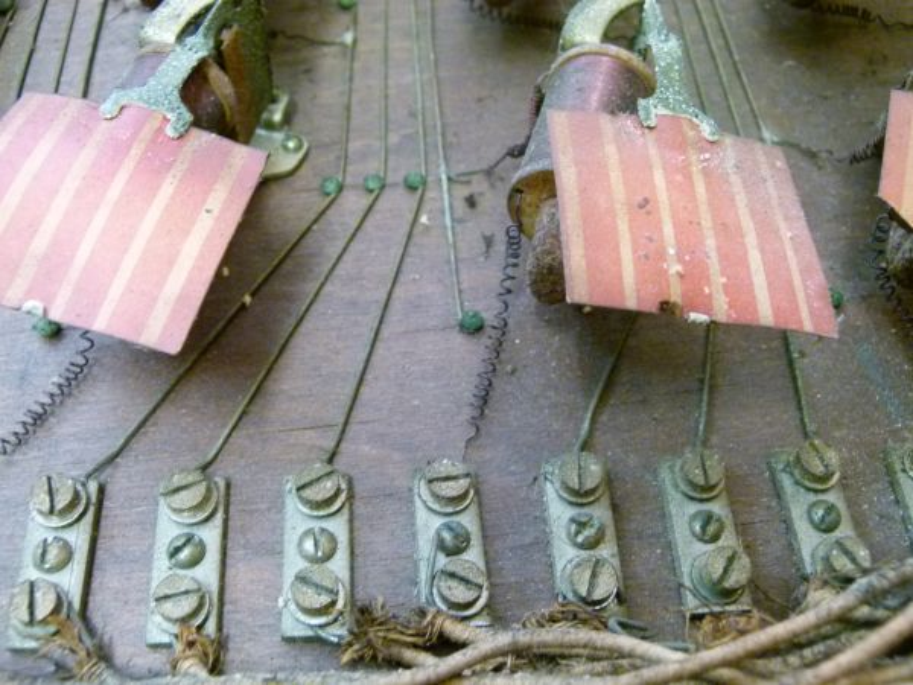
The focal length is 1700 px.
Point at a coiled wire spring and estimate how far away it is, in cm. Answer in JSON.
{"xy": [496, 334], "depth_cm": 36.5}
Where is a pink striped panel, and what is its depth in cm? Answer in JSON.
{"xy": [683, 224], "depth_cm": 33.8}
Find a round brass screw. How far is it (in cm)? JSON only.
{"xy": [722, 574], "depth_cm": 32.9}
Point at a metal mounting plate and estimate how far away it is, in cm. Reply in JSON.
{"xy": [70, 570], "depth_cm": 33.1}
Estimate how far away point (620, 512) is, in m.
0.345
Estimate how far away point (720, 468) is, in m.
0.344
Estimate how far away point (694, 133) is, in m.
0.351
